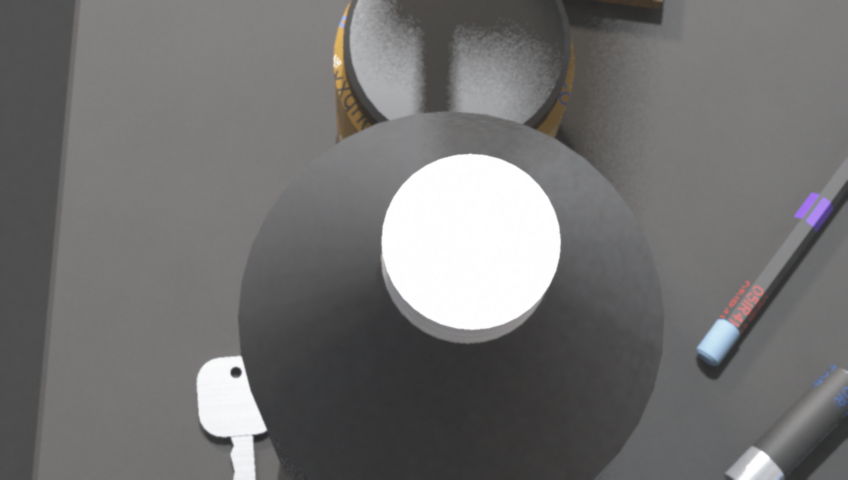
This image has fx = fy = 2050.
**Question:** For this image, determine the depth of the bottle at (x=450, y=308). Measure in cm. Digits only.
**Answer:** 34.3

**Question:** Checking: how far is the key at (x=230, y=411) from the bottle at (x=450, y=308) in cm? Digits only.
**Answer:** 31.3

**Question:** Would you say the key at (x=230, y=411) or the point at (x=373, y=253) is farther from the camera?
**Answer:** key at (x=230, y=411)

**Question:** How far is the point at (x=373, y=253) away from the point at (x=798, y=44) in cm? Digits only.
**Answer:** 34.2

